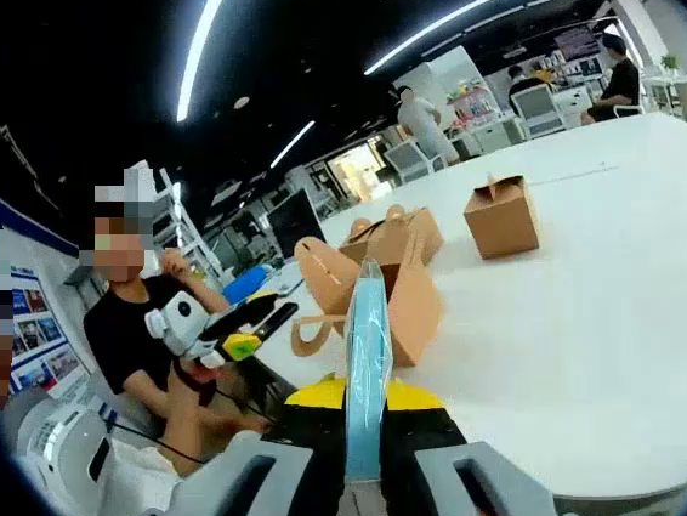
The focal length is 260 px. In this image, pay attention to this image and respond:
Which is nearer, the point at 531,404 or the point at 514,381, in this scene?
the point at 531,404

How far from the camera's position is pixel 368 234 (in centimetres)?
50.5

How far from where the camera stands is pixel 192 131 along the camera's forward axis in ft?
8.69

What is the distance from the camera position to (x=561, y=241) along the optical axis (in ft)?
0.85

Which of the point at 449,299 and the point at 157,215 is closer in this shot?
the point at 449,299

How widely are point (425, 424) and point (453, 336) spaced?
0.723 feet

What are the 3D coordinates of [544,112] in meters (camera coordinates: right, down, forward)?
(1.885, -1.425, 1.580)

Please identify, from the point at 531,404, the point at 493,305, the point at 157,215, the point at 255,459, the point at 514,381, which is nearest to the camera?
the point at 255,459

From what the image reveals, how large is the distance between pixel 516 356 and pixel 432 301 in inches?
4.91

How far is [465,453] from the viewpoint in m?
0.05

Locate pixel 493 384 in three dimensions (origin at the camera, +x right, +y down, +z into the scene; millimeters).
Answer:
(130, 112, 177)

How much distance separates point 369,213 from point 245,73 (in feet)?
8.20

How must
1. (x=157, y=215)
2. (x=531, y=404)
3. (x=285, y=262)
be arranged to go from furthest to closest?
(x=157, y=215)
(x=285, y=262)
(x=531, y=404)

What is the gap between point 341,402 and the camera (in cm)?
8.2

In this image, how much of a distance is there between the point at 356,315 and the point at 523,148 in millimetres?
1034

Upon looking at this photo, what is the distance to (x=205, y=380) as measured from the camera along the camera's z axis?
31.6 cm

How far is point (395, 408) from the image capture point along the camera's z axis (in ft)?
0.25

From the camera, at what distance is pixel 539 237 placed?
299mm

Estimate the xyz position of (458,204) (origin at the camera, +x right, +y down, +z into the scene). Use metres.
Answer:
(0.302, -0.143, 0.621)

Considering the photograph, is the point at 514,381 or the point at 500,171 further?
the point at 500,171

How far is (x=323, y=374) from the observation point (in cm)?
33.9

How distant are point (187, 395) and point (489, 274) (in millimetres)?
499

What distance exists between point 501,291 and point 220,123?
3.79 metres
